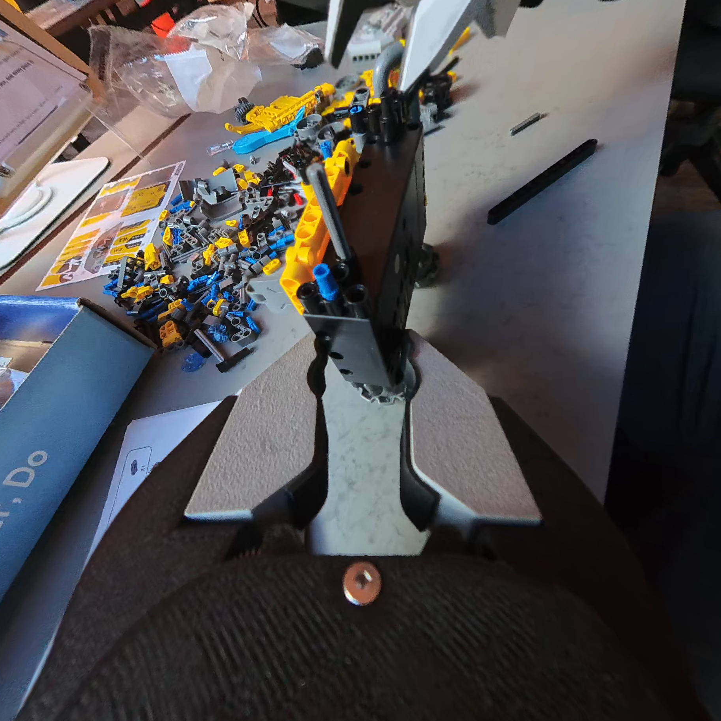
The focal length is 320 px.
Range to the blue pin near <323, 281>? Maybe 0.093m.
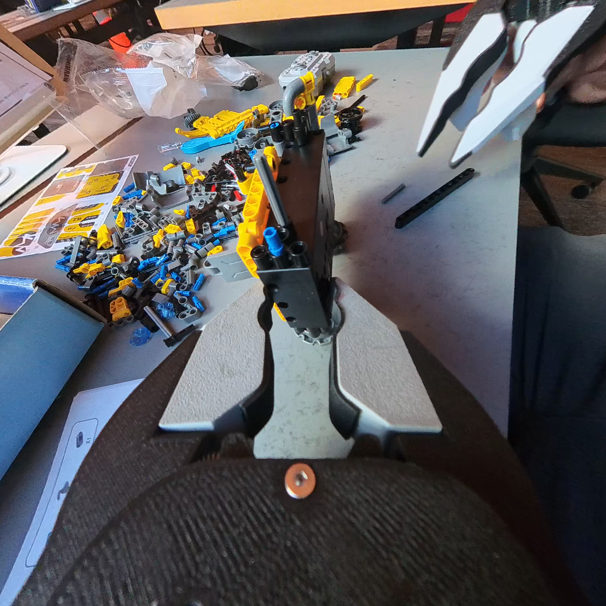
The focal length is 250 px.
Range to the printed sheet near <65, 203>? Maybe 0.337m.
